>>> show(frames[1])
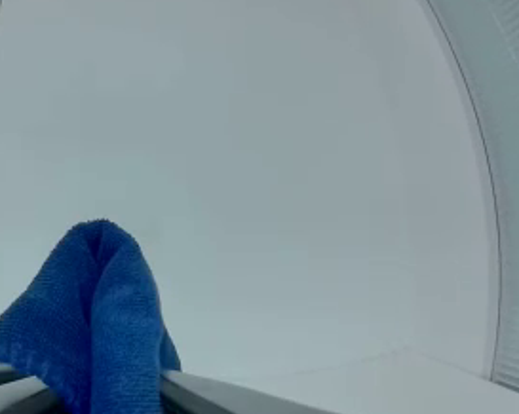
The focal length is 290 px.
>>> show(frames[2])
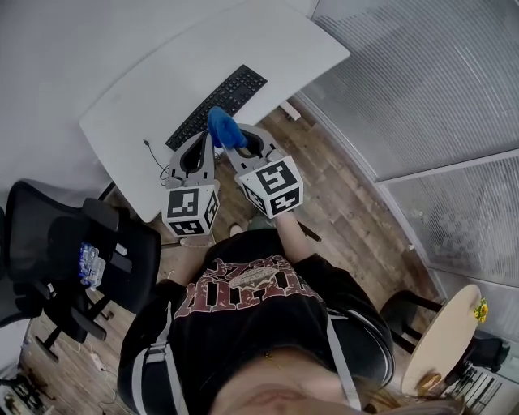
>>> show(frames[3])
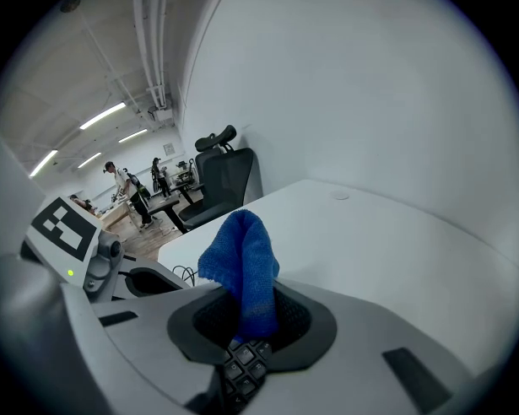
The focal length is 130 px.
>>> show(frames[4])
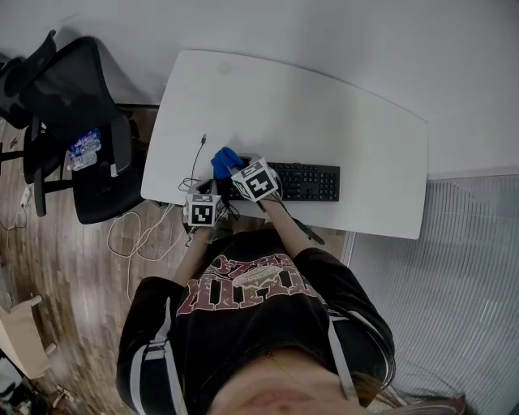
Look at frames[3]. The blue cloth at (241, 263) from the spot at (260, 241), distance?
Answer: Around 0.023 m
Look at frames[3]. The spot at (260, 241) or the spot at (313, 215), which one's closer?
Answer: The spot at (260, 241)
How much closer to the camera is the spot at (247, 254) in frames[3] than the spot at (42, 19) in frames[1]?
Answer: 0.599 m
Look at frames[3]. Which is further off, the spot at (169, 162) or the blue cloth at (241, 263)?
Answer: The spot at (169, 162)
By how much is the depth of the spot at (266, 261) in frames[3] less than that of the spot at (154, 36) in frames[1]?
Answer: 0.724 m
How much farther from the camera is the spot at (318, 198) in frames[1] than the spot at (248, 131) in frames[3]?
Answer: 0.149 m
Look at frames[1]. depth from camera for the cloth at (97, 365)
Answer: Around 0.072 m
